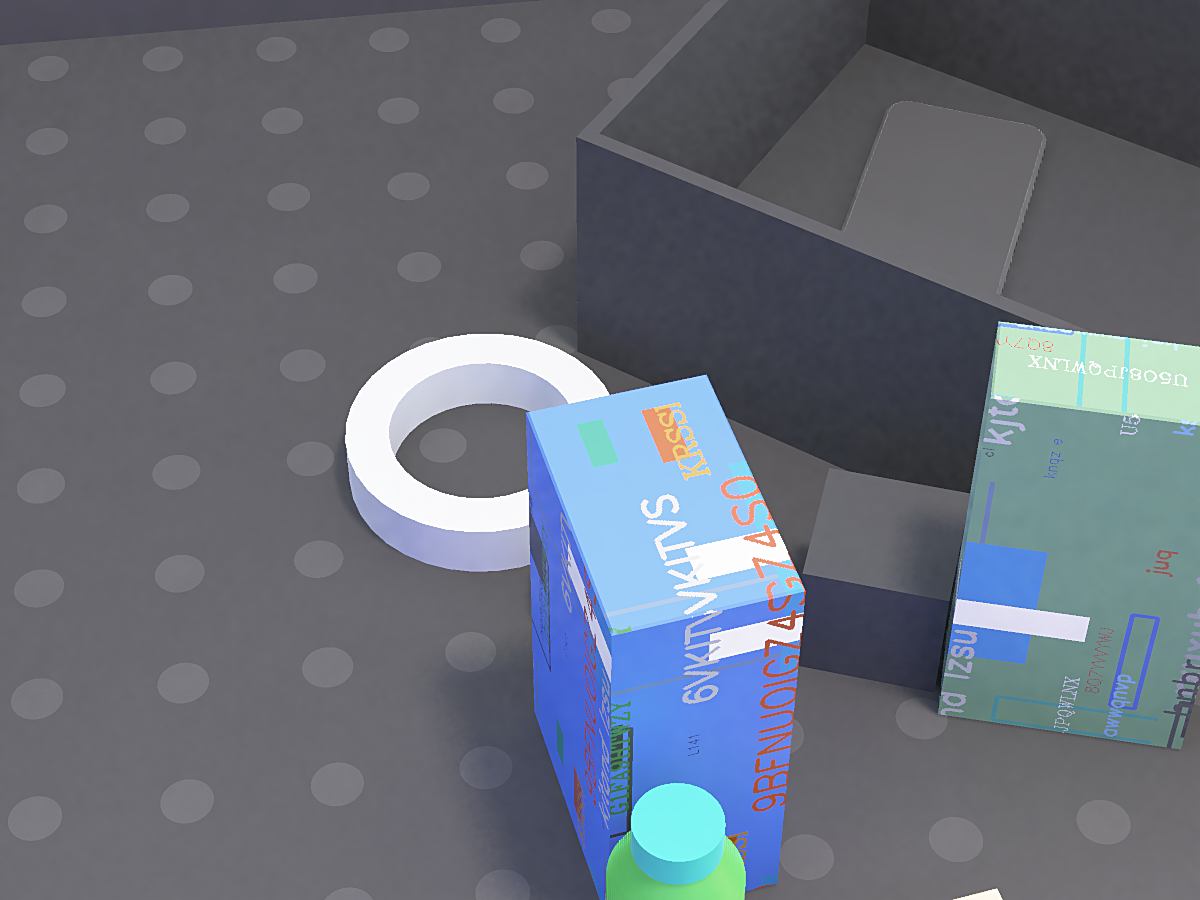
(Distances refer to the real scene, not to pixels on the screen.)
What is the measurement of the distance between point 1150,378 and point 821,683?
0.651ft

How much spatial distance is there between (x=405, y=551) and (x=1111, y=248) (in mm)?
356

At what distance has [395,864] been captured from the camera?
2.943 feet

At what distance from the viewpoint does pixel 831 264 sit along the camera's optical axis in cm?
95.6

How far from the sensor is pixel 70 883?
89.1 cm

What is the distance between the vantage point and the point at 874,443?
1009mm

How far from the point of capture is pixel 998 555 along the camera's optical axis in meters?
0.872

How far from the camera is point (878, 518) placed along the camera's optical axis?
93.8 centimetres

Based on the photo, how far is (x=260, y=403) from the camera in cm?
105.5

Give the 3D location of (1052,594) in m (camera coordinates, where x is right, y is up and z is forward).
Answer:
(0.160, -0.051, 0.882)

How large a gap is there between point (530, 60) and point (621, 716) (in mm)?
506

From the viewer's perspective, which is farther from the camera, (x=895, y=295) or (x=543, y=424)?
(x=895, y=295)

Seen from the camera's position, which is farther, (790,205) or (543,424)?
(790,205)

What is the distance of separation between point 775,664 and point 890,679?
0.167m

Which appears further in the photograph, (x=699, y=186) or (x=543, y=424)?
(x=699, y=186)

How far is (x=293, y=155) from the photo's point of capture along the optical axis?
1165 millimetres

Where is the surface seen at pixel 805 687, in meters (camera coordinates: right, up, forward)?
(0.079, -0.091, 0.952)
